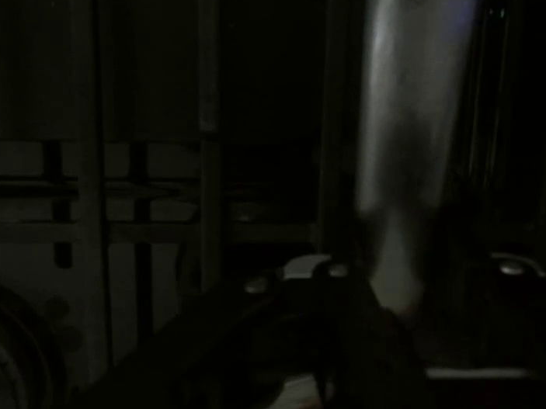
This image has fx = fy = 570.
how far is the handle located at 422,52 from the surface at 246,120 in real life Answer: roughly 13 cm
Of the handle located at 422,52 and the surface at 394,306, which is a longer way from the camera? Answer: the surface at 394,306
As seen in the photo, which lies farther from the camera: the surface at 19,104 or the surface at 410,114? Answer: the surface at 19,104
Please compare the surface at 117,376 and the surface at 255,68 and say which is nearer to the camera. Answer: the surface at 117,376
